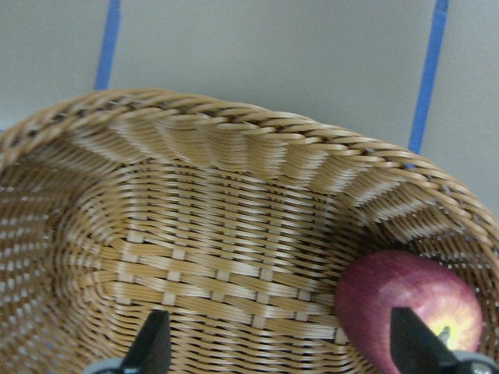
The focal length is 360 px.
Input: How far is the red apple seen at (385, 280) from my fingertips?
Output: 8.7 cm.
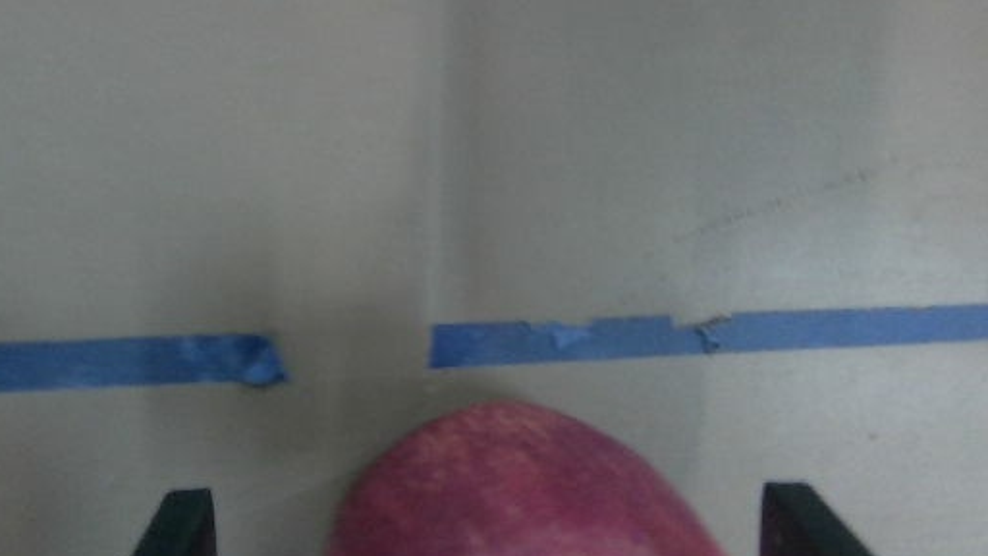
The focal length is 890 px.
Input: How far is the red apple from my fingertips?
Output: 0.8 cm.
